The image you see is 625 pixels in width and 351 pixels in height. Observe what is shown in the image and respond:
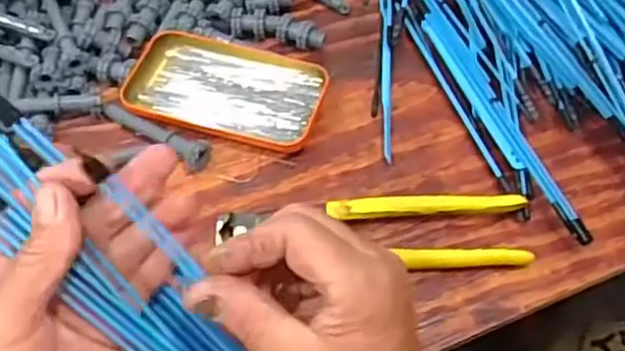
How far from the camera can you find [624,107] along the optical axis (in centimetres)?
47.2

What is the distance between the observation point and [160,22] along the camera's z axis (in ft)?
1.883

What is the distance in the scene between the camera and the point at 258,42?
0.578 m

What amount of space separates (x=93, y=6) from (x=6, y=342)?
369mm

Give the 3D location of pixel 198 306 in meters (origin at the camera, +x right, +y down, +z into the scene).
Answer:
(-0.048, 0.055, 0.317)

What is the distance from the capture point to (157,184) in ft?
1.087

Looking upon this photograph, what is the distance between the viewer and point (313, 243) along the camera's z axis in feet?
1.010

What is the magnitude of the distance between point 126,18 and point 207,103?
0.102m

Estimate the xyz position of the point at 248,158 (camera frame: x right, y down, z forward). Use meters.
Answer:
(-0.046, -0.014, 0.520)

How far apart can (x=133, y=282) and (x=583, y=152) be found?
33.0 centimetres

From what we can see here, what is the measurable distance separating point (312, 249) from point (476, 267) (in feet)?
0.644

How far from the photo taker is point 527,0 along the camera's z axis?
50.6 cm

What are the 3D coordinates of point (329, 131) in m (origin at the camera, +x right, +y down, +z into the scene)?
(0.014, -0.035, 0.528)

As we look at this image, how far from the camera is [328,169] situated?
1.671 feet

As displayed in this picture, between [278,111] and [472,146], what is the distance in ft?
0.494

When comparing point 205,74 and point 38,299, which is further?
point 205,74

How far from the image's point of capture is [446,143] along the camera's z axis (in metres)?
0.514

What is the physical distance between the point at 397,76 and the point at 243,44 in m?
0.128

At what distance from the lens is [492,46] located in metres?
0.522

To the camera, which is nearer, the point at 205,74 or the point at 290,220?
the point at 290,220
